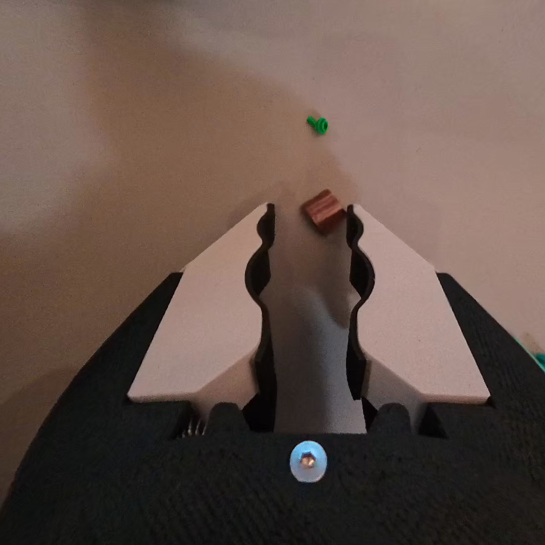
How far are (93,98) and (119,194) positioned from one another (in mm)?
53

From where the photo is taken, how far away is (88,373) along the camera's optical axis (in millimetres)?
75

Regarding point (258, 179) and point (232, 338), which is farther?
point (258, 179)

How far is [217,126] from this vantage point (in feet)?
0.526

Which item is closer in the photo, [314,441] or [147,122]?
[314,441]

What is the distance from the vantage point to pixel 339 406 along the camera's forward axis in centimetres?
14.6

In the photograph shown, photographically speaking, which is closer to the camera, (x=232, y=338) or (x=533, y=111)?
(x=232, y=338)

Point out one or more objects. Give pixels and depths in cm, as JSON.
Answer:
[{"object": "brown brick", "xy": [323, 211], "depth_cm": 14.7}, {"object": "counter", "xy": [134, 101], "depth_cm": 16.4}]

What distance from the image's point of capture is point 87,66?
0.167 metres

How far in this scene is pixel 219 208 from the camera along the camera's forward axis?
157 mm

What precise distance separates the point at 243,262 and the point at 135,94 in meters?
0.123

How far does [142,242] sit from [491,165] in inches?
6.95

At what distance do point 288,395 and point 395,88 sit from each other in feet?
0.529

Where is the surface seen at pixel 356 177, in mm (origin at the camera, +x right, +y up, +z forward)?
(43, 47, 154)

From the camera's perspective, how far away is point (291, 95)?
0.524 feet

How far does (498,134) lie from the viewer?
151 mm

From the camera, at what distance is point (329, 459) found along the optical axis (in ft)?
0.176

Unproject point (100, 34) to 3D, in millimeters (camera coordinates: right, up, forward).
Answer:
(-89, 124, 168)
